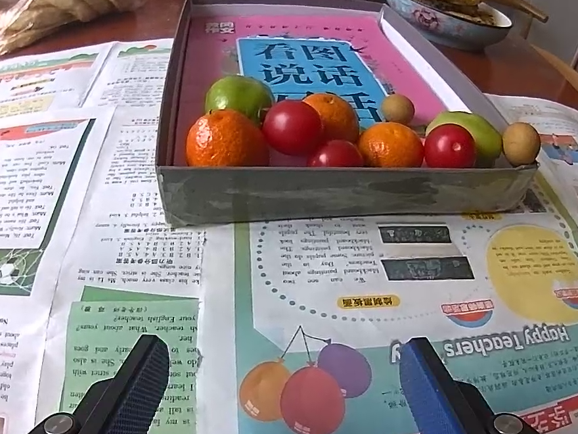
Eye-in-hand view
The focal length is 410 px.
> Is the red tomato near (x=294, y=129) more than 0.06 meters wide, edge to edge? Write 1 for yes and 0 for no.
0
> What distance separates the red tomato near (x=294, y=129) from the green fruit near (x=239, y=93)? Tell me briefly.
Looks like 0.046 meters.
